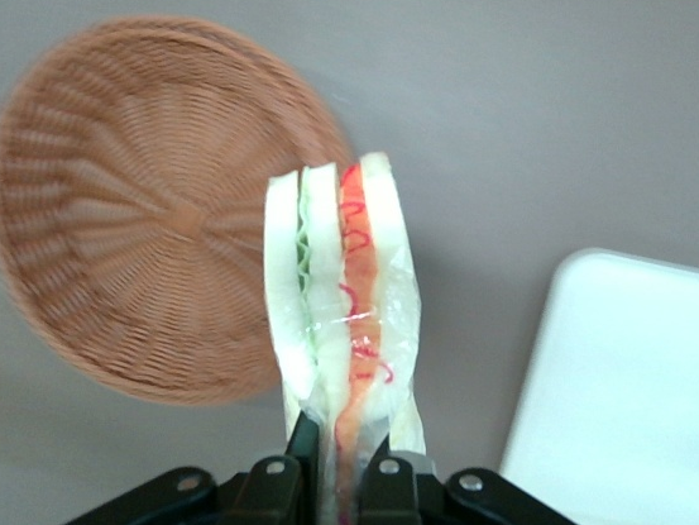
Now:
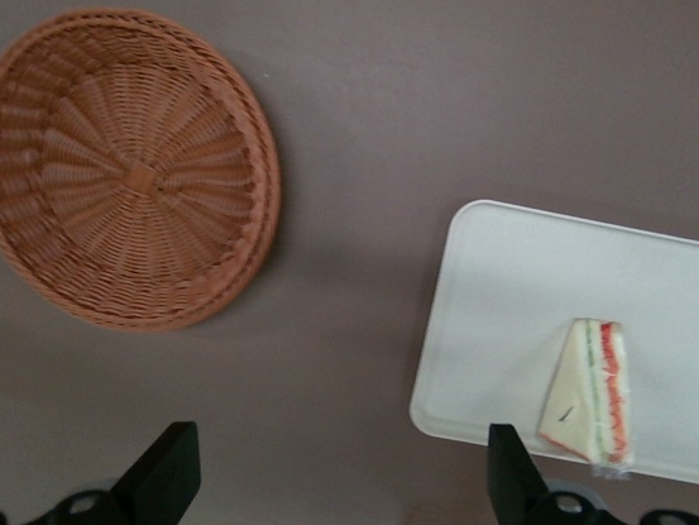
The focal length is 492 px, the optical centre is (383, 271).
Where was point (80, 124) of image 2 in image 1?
[116, 153]
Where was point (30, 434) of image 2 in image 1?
[40, 513]
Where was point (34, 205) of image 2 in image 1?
[55, 248]
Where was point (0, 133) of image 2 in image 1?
[21, 164]
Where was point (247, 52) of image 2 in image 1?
[320, 71]
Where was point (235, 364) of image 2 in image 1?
hidden
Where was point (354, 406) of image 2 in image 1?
hidden
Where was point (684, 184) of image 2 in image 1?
out of view
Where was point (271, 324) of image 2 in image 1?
hidden
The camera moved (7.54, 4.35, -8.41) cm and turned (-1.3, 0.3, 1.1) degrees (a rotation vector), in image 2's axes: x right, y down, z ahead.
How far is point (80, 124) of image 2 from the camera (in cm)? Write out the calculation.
In image 1: (116, 153)
Lens distortion: small
With the camera's turn undone = (116, 153) rotated by (1.3, -0.3, -1.1) degrees = (109, 146)
Shift in x = 109 - 80 = 29 px
Pixels from centre = 109 - 383 = -274 px
Depth = (focal length * move right - pixels from centre * move ahead) / shift = (492 * 7.54 - (-274) * (-8.41)) / 29 = (3709.68 - 2304.34) / 29 = 1405.34 / 29 = 48.5 cm
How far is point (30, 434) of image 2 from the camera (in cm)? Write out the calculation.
In image 1: (40, 513)
Lens distortion: small
With the camera's turn undone = (40, 513) rotated by (1.3, -0.3, -1.1) degrees = (45, 507)
Shift in y = 507 - 434 = 73 px
Pixels from centre = 507 - 271 = 236 px
Depth = (focal length * move down - pixels from centre * move ahead) / shift = (492 * 4.35 - 236 * (-8.41)) / 73 = (2140.2 - (-1984.76)) / 73 = 4124.96 / 73 = 56.5 cm
